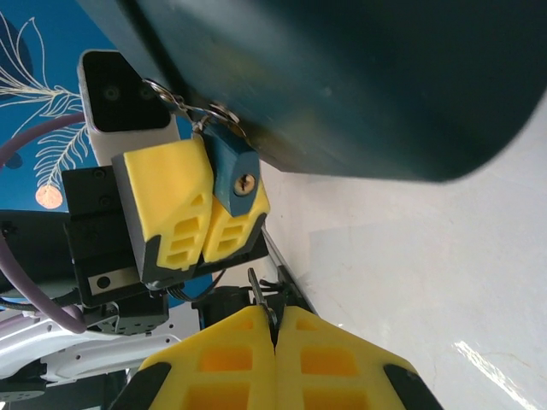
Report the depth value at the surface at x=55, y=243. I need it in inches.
8.3

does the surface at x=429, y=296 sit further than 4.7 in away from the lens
Yes

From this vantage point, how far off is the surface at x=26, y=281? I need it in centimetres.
18.6

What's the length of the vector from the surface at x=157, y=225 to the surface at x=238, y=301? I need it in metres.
0.381

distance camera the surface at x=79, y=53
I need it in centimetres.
63.1

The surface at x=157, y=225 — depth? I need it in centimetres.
11.6

